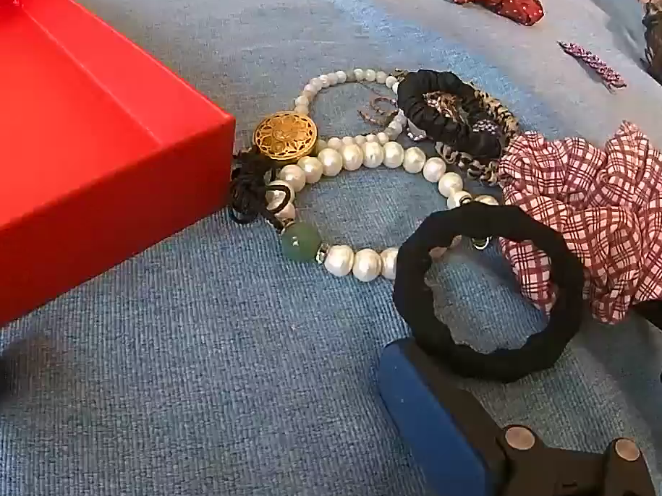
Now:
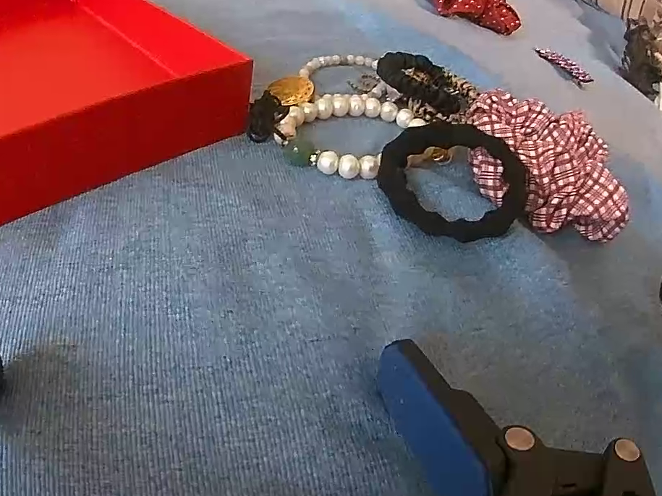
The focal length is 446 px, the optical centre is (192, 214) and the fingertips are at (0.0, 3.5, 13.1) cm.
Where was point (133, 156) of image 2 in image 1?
[95, 255]
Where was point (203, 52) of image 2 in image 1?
[173, 101]
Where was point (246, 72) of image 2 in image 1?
[228, 135]
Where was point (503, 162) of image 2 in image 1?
[551, 256]
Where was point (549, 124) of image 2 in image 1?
[596, 174]
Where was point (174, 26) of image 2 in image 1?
[135, 59]
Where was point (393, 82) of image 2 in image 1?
[418, 119]
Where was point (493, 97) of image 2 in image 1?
[526, 146]
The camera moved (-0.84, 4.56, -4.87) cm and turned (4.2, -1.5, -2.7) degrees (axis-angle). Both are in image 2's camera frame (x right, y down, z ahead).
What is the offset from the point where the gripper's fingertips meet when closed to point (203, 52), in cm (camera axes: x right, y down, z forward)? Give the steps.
In image 1: (173, 101)
Lens distortion: small
With the camera's turn undone = (173, 101) rotated by (-4.2, 1.5, 2.7) degrees = (189, 135)
Shift in y = 135 - 52 = 83 px
Pixels from centre = 135 - 214 = -79 px
Depth = (focal length * move down - pixels from centre * move ahead) / shift = (446 * 4.56 - (-79) * (-4.87)) / 83 = (2033.76 - 384.73) / 83 = 1649.03 / 83 = 19.9 cm
Right of the camera: about 0.5 cm
Down from the camera: about -7.5 cm
From the fingertips = (right, down, depth) - fingertips = (0.5, -7.5, 19.9) - (0.0, 3.5, 13.1) = (0.5, -11.0, 6.8) cm
Is that point where the fingertips would close? no
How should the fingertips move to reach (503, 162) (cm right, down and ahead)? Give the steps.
In image 1: (551, 256)
Lens distortion: too large to triangulate
Depth by eye: about 13.8 cm
Right of the camera: about 11.8 cm
Down from the camera: about -2.0 cm
From the fingertips = (right, down, depth) - fingertips = (11.8, -2.0, 13.8) - (0.0, 3.5, 13.1) = (11.8, -5.5, 0.7) cm
Is that point where the fingertips would close? no
